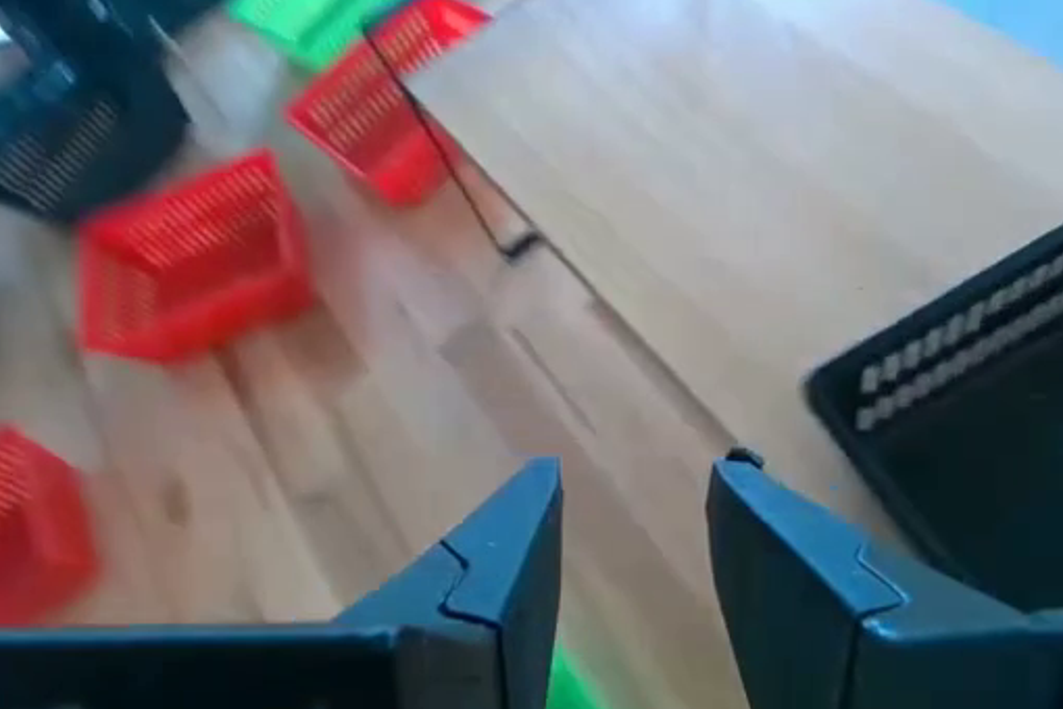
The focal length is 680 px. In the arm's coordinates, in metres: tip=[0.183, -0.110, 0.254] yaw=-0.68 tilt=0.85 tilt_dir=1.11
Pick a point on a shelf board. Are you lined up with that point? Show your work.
Shelf board: pixel (772, 199)
Spot straight below the gripper: (717, 635)
Error right in the image ≈ 0.041 m
Error up in the image ≈ 0.149 m
Image right, in the arm's axes = (cos(yaw), sin(yaw)) = (cos(-0.68), sin(-0.68)) = (0.778, -0.629)
Image up, in the arm's axes = (-sin(yaw), cos(yaw)) = (0.629, 0.778)
Move = error right × image right + error up × image up = 0.041 × (0.778, -0.629) + 0.149 × (0.629, 0.778) = (0.126, 0.090) m
New position = tip + move = (0.183, -0.110) + (0.126, 0.090) = (0.309, -0.020) m
Length of the move = √(0.126² + 0.090²) = 0.155 m
Lined up (within 0.02 m)? 0.155 ≥ 0.02, so no
